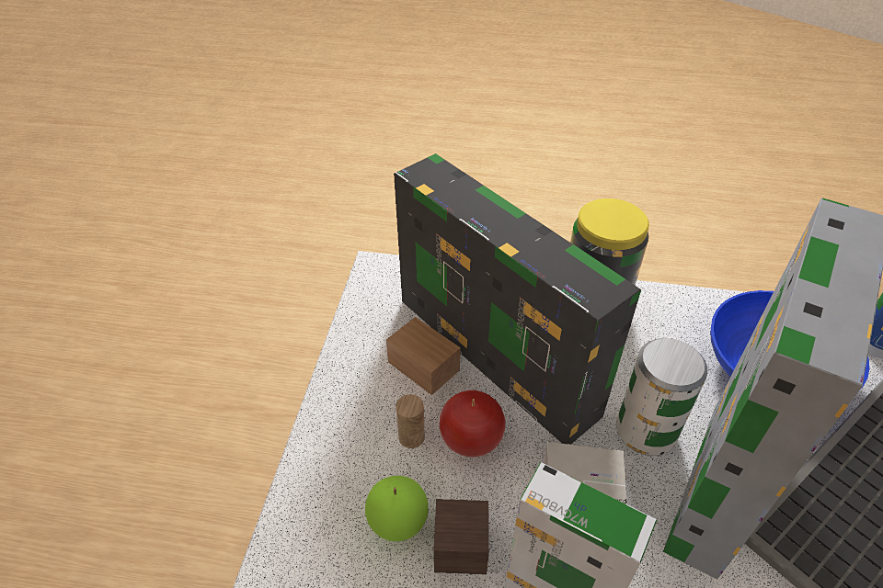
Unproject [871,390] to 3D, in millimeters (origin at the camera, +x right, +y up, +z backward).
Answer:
(497, -111, -762)

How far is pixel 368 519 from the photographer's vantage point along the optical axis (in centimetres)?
61.7

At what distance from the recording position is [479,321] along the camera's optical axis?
28.57 inches

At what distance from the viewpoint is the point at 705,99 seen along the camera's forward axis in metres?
2.64

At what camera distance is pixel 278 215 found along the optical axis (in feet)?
6.97

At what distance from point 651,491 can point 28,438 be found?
1.47 m

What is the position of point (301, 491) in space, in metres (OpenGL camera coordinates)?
(-0.144, -0.202, -0.675)

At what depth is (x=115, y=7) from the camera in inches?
129.56

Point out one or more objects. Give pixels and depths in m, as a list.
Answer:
- box [511, 296]: 0.651 m

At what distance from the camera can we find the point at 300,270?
1.94m

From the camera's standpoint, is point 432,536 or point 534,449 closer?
point 432,536

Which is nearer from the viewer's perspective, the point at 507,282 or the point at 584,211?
the point at 507,282

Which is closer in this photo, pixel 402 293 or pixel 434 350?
pixel 434 350

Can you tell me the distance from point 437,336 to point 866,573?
18.58 inches

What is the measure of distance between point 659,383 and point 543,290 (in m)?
0.14

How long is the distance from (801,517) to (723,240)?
154.0 centimetres

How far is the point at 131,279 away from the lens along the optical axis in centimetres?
191.6

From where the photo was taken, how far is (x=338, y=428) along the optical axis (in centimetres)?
72.7
